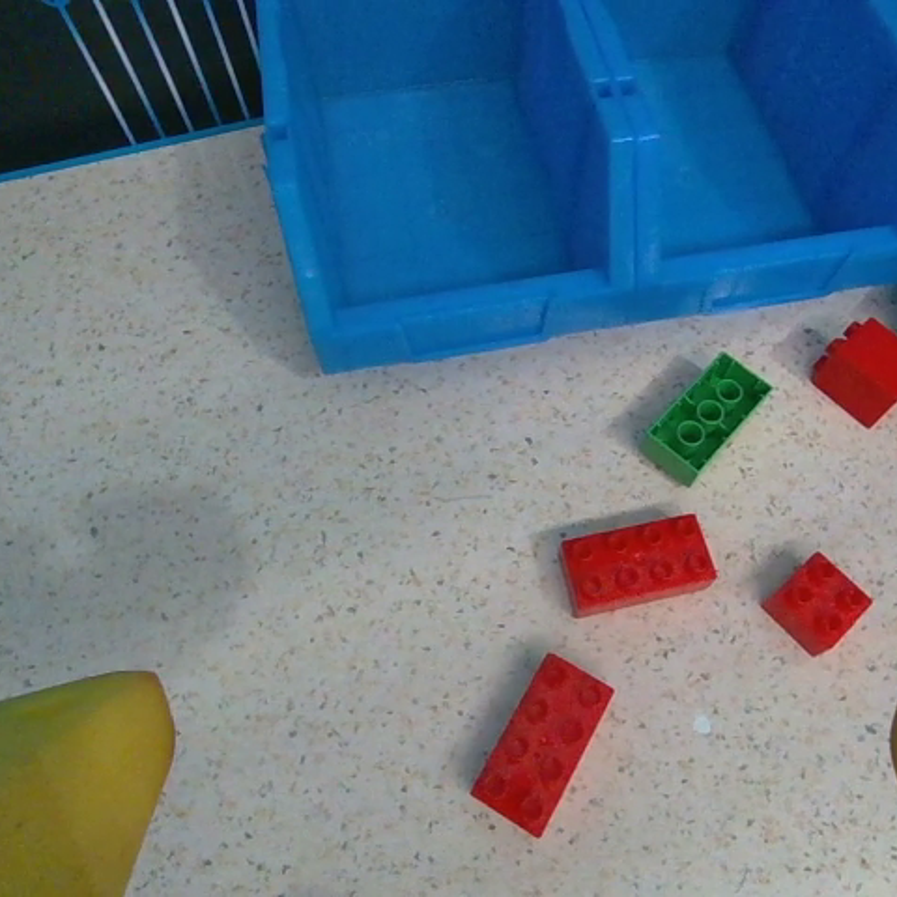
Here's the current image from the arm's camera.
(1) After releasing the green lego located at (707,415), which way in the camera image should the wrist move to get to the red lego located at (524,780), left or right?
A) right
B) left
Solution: B
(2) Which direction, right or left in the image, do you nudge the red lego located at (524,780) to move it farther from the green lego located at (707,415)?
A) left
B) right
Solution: A
